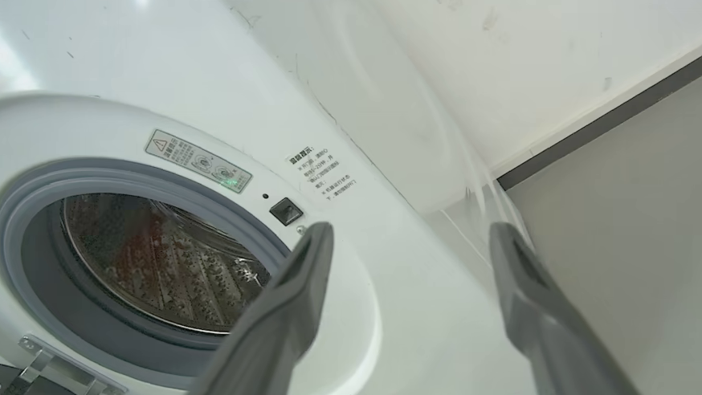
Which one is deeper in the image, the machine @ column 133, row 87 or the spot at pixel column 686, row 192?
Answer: Farther: the spot at pixel column 686, row 192
